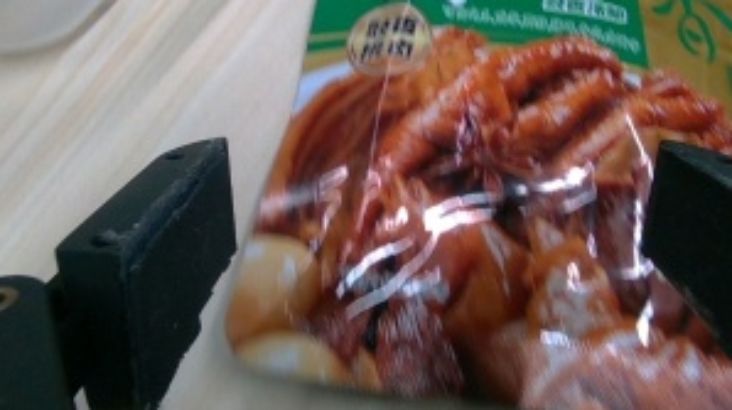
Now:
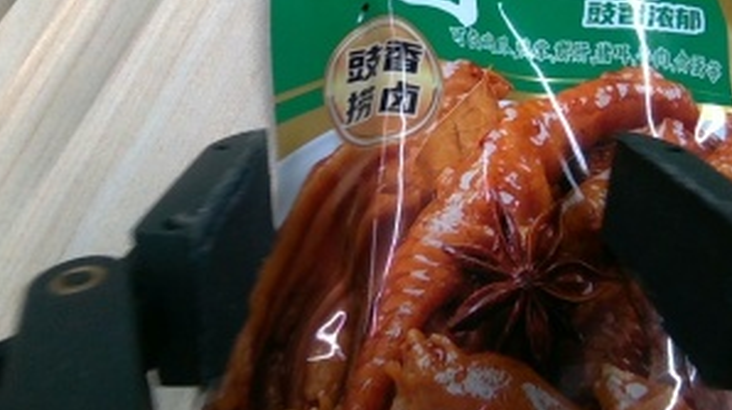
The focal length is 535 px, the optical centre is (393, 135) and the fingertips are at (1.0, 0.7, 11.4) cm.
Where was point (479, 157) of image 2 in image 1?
[455, 82]
